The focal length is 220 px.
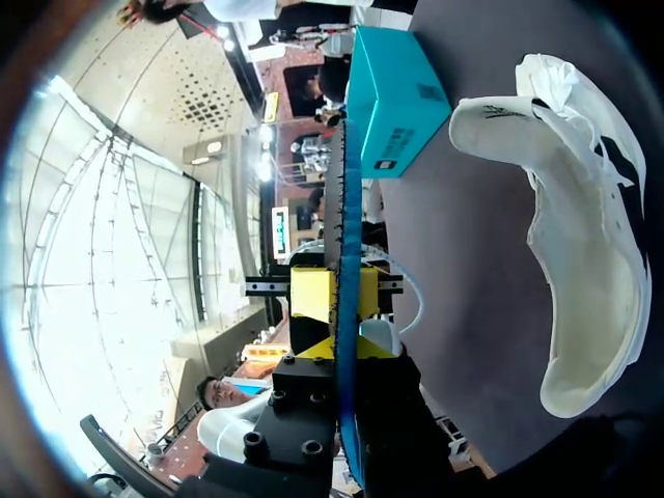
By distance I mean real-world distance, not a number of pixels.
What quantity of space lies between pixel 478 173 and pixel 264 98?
6640 mm

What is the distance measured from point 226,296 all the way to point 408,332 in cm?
686.3

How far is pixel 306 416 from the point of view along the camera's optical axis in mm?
56

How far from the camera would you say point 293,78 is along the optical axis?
401.4cm

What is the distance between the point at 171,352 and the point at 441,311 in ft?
20.113

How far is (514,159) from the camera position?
0.089 m

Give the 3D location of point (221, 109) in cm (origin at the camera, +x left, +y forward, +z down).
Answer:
(353.2, 437.0, -410.2)

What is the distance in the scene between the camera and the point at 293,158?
5769 mm

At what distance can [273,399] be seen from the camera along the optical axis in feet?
0.198

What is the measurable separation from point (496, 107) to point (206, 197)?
7143mm

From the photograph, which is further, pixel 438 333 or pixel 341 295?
pixel 438 333

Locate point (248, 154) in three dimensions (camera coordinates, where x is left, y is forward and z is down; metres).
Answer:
(2.973, 5.609, -3.053)

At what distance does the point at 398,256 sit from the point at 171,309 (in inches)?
238.28

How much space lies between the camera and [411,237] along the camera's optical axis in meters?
0.608

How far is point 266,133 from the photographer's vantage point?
5356 millimetres

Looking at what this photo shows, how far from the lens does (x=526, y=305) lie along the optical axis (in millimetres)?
202

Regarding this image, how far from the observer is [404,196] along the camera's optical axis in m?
0.628

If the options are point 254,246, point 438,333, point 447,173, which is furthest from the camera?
point 254,246

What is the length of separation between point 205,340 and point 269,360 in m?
1.837

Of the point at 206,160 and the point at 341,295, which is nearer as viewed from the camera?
the point at 341,295

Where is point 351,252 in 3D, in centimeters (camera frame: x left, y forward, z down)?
(-0.1, 7.6, -0.1)

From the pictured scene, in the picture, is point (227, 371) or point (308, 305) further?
point (227, 371)

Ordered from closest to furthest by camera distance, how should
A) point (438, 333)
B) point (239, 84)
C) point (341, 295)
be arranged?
point (341, 295) → point (438, 333) → point (239, 84)
